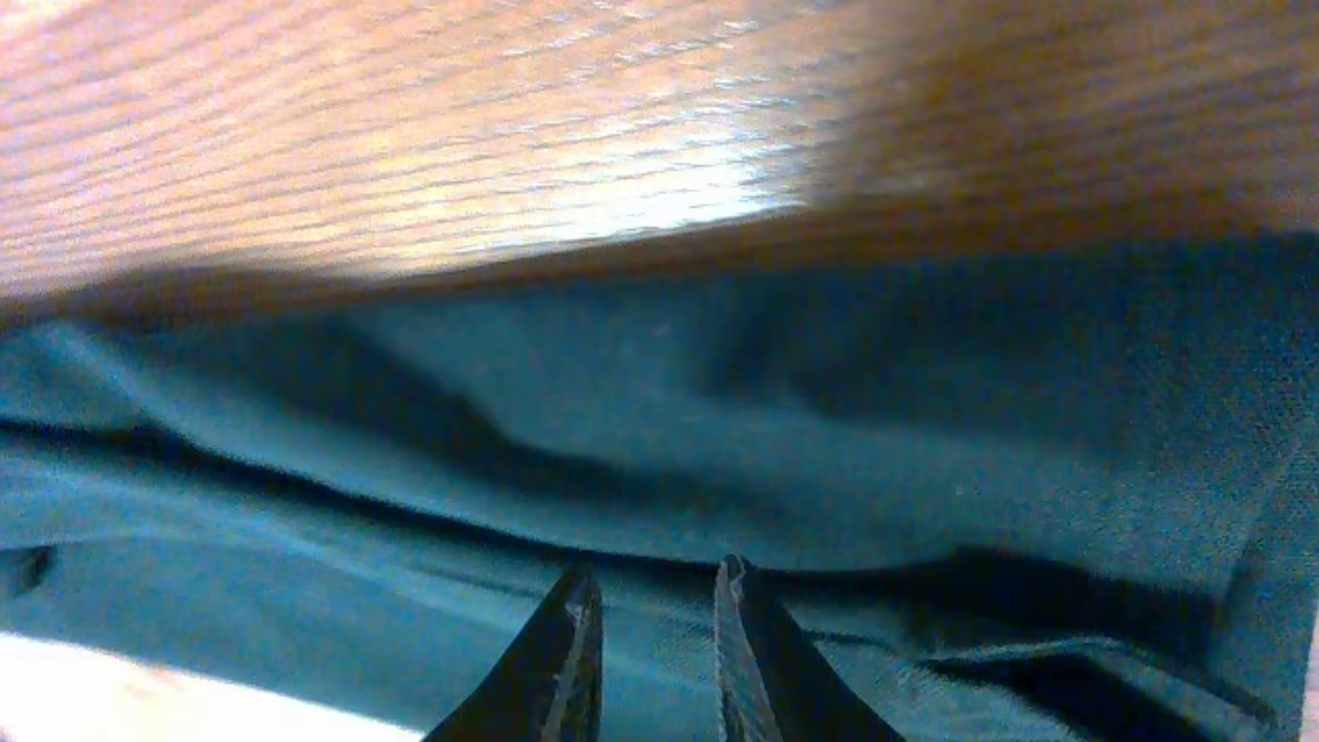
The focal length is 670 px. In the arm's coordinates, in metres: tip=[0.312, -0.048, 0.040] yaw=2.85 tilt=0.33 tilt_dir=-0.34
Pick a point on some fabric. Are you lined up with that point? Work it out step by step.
Fabric: pixel (992, 442)
Where the gripper would land: (721, 465)
Error right in the image ≈ 0.046 m
Error up in the image ≈ 0.015 m
Image right, in the arm's axes = (cos(yaw), sin(yaw)) = (cos(2.85), sin(2.85)) = (-0.958, 0.287)
Image up, in the arm's axes = (-sin(yaw), cos(yaw)) = (-0.287, -0.958)
Move = error right · image right + error up · image up = 0.046 · (-0.958, 0.287) + 0.015 · (-0.287, -0.958) = (-0.048, -0.001) m
Target = tip + move = (0.312, -0.048) + (-0.048, -0.001) = (0.264, -0.049) m
Length of the move = √((-0.048)² + (-0.001)²) = 0.048 m
Lined up (within 0.02 m)? 0.048 ≥ 0.02, so no
